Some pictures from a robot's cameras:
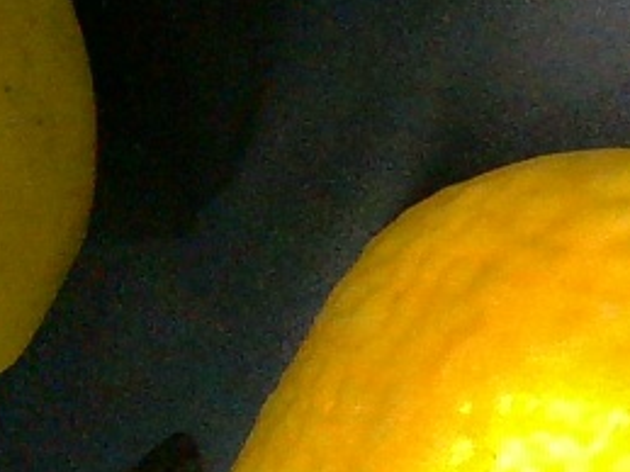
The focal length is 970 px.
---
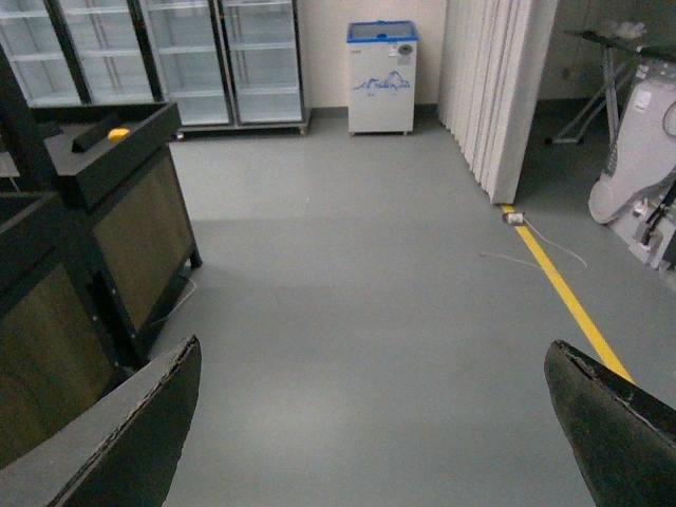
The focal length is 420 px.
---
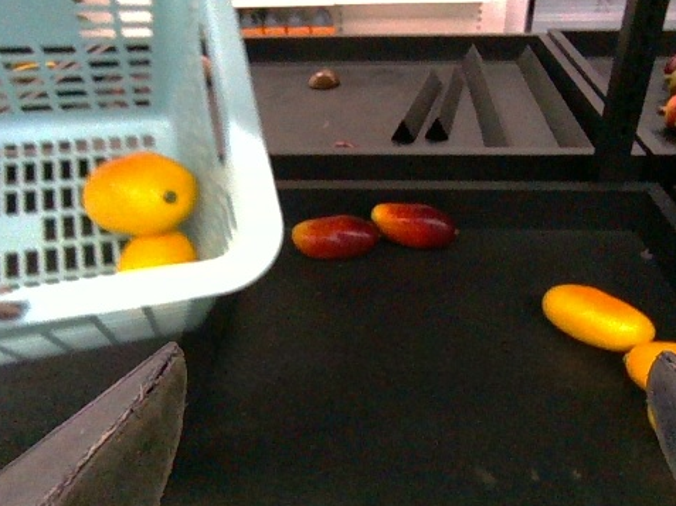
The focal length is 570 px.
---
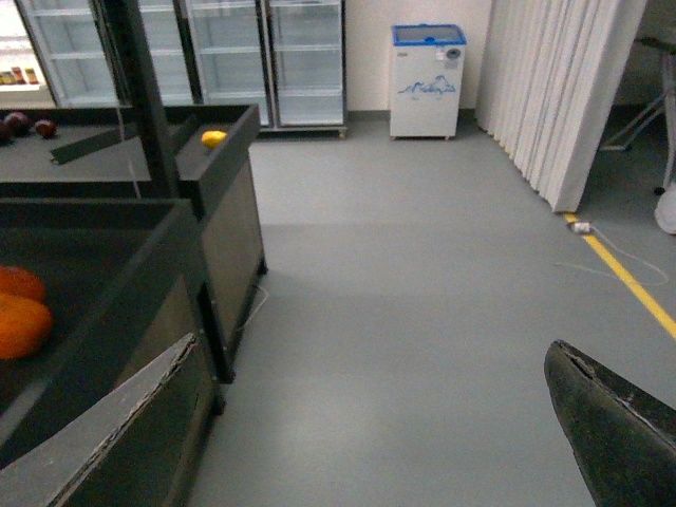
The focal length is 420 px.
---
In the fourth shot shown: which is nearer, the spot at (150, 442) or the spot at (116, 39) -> spot at (150, 442)
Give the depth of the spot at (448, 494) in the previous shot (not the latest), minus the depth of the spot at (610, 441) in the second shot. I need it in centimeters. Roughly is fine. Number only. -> 43
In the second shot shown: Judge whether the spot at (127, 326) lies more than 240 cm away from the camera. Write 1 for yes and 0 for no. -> 0
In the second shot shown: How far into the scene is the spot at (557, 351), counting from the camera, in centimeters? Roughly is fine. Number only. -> 10
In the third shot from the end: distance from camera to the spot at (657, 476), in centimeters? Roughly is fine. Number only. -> 7
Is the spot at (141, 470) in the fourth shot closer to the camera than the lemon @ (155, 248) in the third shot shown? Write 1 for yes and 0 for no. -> 1
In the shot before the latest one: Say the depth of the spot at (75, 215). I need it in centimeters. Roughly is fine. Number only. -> 46
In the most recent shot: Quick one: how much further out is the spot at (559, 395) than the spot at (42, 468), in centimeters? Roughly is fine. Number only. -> 3
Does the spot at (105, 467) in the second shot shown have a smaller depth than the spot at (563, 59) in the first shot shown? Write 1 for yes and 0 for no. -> 1
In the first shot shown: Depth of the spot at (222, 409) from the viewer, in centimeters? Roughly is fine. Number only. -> 14
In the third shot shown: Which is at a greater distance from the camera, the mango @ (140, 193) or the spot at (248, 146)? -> mango @ (140, 193)
